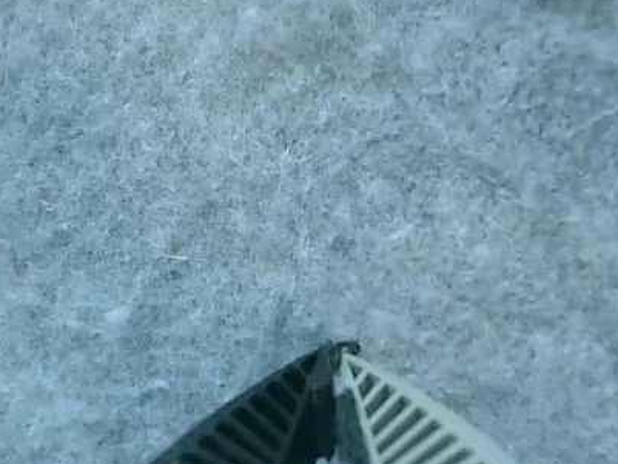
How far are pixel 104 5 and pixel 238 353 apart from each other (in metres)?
0.084

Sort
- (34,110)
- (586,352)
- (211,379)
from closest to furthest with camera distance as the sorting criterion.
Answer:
(586,352), (211,379), (34,110)

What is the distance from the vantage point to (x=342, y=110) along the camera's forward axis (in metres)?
0.143

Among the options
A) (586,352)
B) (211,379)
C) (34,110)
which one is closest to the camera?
(586,352)

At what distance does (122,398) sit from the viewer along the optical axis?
0.490 feet

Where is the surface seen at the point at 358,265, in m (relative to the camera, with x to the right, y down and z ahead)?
(0.010, 0.007, 0.138)

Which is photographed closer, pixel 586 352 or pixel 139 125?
pixel 586 352

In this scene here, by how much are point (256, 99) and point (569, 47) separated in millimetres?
63

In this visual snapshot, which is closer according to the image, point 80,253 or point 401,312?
point 401,312

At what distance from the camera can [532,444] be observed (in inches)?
4.86

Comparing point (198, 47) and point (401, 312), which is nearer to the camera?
point (401, 312)

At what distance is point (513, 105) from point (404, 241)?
3.3 cm

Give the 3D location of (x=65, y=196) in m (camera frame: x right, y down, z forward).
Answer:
(-0.054, -0.008, 0.159)

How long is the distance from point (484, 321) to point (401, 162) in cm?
3.5

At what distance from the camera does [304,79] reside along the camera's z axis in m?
0.146

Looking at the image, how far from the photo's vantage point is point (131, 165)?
6.11 inches

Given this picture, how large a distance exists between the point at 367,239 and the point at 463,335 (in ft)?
0.087

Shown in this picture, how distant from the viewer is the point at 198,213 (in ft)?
0.490

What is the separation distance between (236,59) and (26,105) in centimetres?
5.1

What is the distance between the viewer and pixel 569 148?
128 millimetres

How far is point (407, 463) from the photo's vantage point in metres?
0.093

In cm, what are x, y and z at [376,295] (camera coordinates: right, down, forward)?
(1.3, 1.2, 13.6)

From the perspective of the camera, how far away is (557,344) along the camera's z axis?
124 mm
